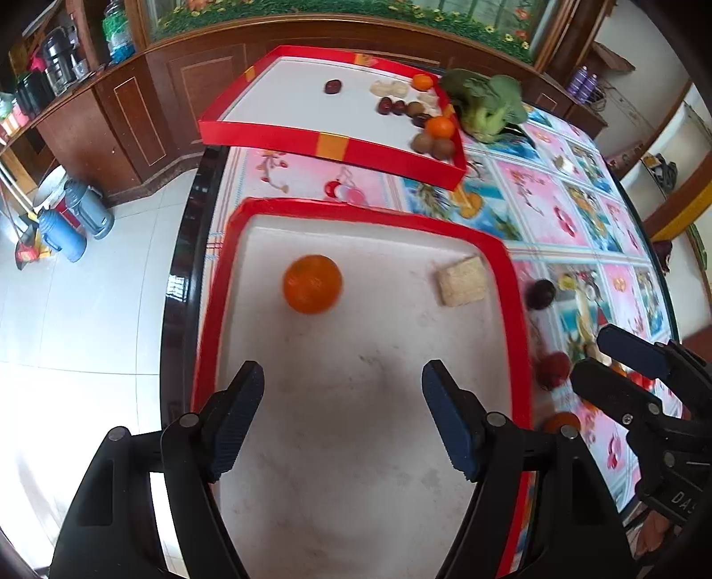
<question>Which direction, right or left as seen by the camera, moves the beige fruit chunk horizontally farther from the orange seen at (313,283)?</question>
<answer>Right</answer>
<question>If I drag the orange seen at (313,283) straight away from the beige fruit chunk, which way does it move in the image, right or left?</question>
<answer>Left</answer>
